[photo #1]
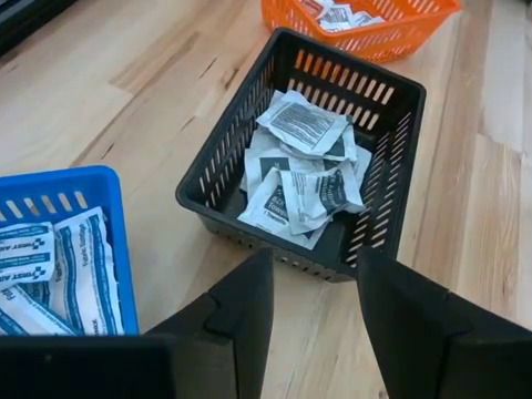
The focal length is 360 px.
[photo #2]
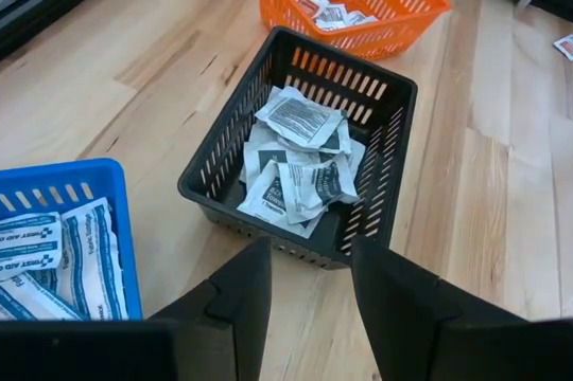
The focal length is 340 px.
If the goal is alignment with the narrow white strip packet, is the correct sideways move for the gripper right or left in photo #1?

Left

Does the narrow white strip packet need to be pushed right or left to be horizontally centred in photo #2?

Right

